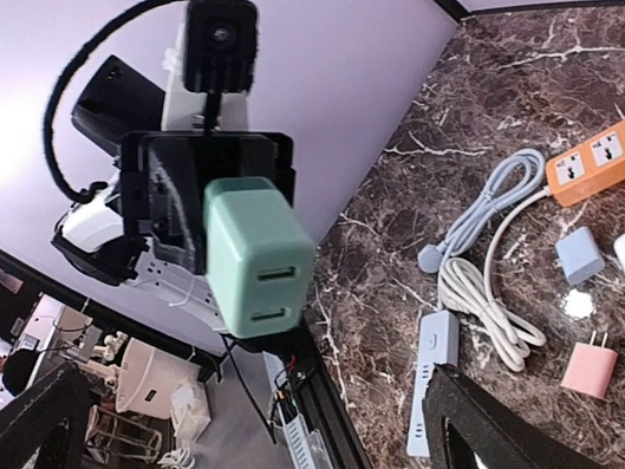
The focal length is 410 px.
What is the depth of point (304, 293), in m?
0.127
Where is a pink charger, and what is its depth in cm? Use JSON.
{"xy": [592, 363], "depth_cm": 24.0}
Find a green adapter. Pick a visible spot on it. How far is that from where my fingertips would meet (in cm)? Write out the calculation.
Where the fingertips would meet: at (258, 392), depth: about 9.4 cm
Green adapter: at (261, 251), depth: about 11.6 cm
Forward = object depth - fingertip depth = 11.6 - 9.4 = 2.2 cm
Right of the fingertips: about 0.1 cm
Down from the fingertips: about -3.3 cm
Distance = sqrt(forward^2 + right^2 + down^2) = sqrt(2.2^2 + 0.1^2 + (-3.3)^2) = 4.0 cm
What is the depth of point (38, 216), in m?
0.773
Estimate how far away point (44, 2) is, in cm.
66.3
